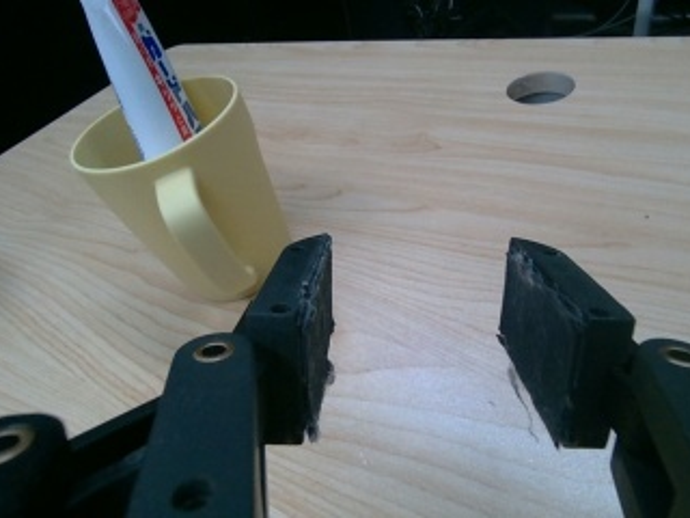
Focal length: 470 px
The spot at (566, 188) is how far from the camera (m)? Digits only.
Answer: 0.264
Please determine how far apart the spot at (555, 348) and the spot at (458, 367) are. Give it in m. Digits only.
Answer: 0.133
quick q: the spot at (376, 76) farther from cam than the spot at (458, 367)? Answer yes or no.
Answer: Yes.
From this vantage point, how far off is the spot at (555, 348) (m)? Digits only.
Answer: 0.079
Which is the more distant of the spot at (164, 301) and the spot at (296, 428)?
Answer: spot at (164, 301)
Are the camera and the spot at (134, 270) separated by more than 0.7 m? Answer yes or no.
Answer: No.
how far between the spot at (296, 428) and the spot at (566, 188)
Give it in m. Digits only.
Answer: 0.240
